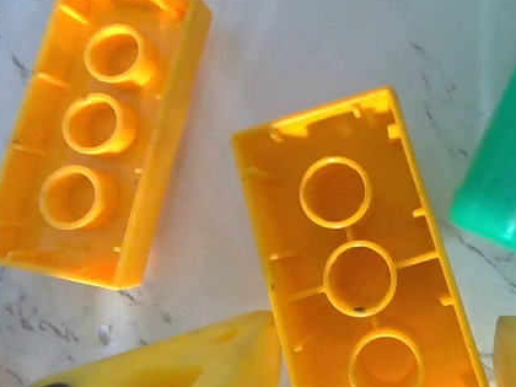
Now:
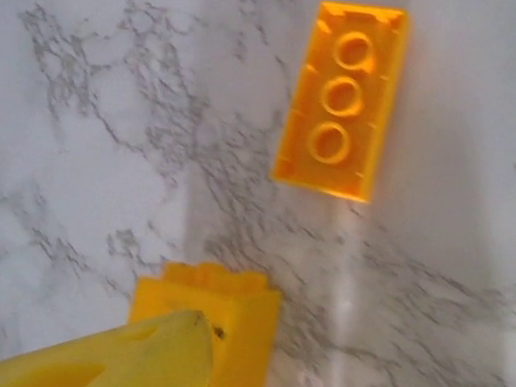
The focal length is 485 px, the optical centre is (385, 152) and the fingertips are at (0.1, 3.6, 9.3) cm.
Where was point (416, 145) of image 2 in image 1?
[218, 194]
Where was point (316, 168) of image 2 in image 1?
[52, 238]
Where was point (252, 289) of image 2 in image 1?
out of view
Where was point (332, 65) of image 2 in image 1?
[82, 76]
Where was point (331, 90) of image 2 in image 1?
[78, 114]
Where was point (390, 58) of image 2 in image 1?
[170, 67]
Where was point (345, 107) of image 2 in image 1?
[101, 141]
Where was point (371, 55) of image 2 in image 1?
[143, 62]
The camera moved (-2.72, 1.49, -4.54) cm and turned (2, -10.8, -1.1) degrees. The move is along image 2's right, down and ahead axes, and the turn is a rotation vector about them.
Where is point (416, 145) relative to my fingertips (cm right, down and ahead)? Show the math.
In image 1: (218, 194)
Lens distortion: small
With the camera's turn undone = (218, 194) rotated by (-2, 10.8, 1.1) degrees = (314, 207)
Parallax in x = 314 − 416 = -102 px
Pixels from centre = 314 − 385 = -71 px
Depth = (focal length × move right − pixels from centre × move ahead) ÷ parallax = (485 × (-2.72) − (-71) × (-4.54)) ÷ (-102) = (-1319.2 − 322.34) ÷ (-102) = -1641.54 ÷ (-102) = 16.1 cm
Right of the camera = (x − centre x) × depth ÷ focal length = (416 − 385) × 16.1 ÷ 485 = 1.0 cm
Down from the camera = (y − centre y) × depth ÷ focal length = (145 − 152) × 16.1 ÷ 485 = -0.2 cm
From the fingertips = (right, down, depth) − fingertips = (1.0, -0.2, 16.1) − (0.1, 3.6, 9.3) = (0.9, -3.8, 6.8) cm
Would closing now pinch that exact spot? no
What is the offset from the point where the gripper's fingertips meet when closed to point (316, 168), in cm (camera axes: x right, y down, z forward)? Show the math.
In image 1: (52, 238)
Lens distortion: small
With the camera's turn undone = (52, 238) rotated by (-2, 10.8, 1.1) degrees = (169, 241)
Parallax in x = 169 − 316 = -147 px
Pixels from centre = 169 − 385 = -216 px
Depth = (focal length × move right − pixels from centre × move ahead) ÷ parallax = (485 × (-2.72) − (-216) × (-4.54)) ÷ (-147) = (-1319.2 − 980.64) ÷ (-147) = -2299.84 ÷ (-147) = 15.6 cm
Right of the camera = (x − centre x) × depth ÷ focal length = (316 − 385) × 15.6 ÷ 485 = -2.2 cm
Down from the camera = (y − centre y) × depth ÷ focal length = (168 − 152) × 15.6 ÷ 485 = 0.5 cm
From the fingertips = (right, down, depth) − fingertips = (-2.2, 0.5, 15.6) − (0.1, 3.6, 9.3) = (-2.3, -3.1, 6.3) cm
Would closing now pinch that exact spot? no
